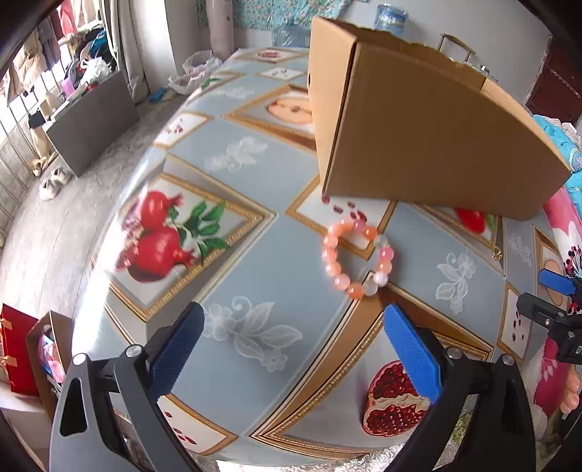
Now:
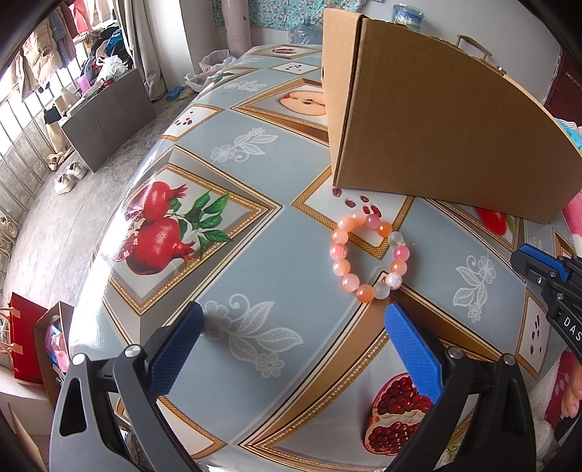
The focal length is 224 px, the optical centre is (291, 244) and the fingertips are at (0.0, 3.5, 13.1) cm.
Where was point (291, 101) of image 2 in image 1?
[279, 108]
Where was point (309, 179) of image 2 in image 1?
[299, 187]
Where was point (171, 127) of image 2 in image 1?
[161, 135]
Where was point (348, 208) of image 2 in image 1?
[337, 214]
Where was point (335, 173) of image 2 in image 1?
[324, 182]
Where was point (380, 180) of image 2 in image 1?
[366, 188]
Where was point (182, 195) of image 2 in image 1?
[179, 204]
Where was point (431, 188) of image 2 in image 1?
[413, 194]
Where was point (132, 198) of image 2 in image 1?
[128, 207]
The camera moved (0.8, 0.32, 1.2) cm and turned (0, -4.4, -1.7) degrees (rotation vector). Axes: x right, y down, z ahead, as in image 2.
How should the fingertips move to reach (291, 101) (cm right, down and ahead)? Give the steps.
In image 1: (279, 108)
Lens distortion: too large to triangulate
Estimated depth ≈ 21.4 cm
Right of the camera ≈ 0.0 cm
Down from the camera ≈ -16.1 cm
From the fingertips = (right, down, depth) − fingertips = (0.0, -16.1, 21.4) − (0.0, 3.5, 13.1) = (0.0, -19.6, 8.3) cm
Between the fingers? no
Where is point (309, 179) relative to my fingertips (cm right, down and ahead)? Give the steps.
In image 1: (299, 187)
Lens distortion: small
Corrected for the turn = (299, 187) rotated by (0, 4.4, 1.7) degrees = (318, 187)
Shift in x = 318 − 309 = 9 px, too small to triangulate
Estimated depth ≈ 15.6 cm
Right of the camera ≈ 1.3 cm
Down from the camera ≈ -4.7 cm
From the fingertips = (right, down, depth) − fingertips = (1.3, -4.7, 15.6) − (0.0, 3.5, 13.1) = (1.3, -8.2, 2.5) cm
Between the fingers? no
